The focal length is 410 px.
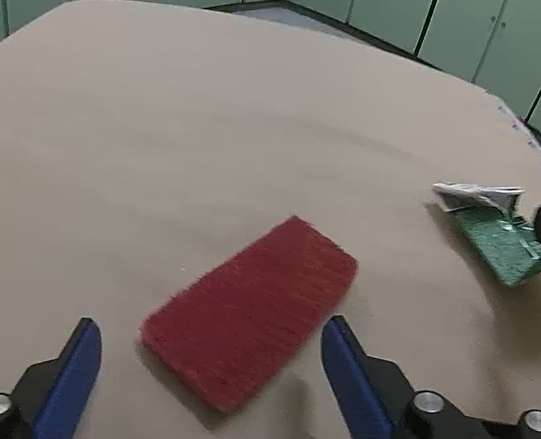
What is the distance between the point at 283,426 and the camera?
0.120 m

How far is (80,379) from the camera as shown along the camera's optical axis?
0.088 metres

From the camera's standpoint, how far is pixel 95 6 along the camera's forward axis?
14.26 inches

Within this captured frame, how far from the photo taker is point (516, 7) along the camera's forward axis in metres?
1.540

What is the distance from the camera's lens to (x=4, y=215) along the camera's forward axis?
14.9 cm

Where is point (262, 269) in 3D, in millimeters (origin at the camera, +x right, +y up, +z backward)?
(-3, -19, -150)

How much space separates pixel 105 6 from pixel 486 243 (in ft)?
1.371

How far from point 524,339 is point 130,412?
186 mm

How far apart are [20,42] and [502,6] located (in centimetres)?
213.7

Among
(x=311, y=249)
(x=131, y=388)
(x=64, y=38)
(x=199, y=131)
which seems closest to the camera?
(x=131, y=388)

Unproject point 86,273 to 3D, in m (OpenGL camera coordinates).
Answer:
(-0.070, -0.021, -0.142)

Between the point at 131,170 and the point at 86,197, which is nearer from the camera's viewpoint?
the point at 86,197

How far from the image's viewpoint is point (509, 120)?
14.83 inches

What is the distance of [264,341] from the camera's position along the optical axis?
13.1cm

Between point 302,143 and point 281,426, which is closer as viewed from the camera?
point 281,426

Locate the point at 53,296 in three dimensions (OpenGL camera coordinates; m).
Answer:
(-0.078, -0.029, -0.130)

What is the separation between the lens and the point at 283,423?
0.396 feet

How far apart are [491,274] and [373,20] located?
89.16 inches

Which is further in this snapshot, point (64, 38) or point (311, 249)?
point (64, 38)

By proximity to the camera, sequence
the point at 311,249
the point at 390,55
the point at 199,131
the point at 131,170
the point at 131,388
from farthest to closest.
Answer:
the point at 390,55 → the point at 199,131 → the point at 131,170 → the point at 311,249 → the point at 131,388

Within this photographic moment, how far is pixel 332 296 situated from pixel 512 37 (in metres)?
2.153

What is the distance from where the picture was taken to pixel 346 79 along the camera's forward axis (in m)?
0.332

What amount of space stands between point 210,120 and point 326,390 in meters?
0.168
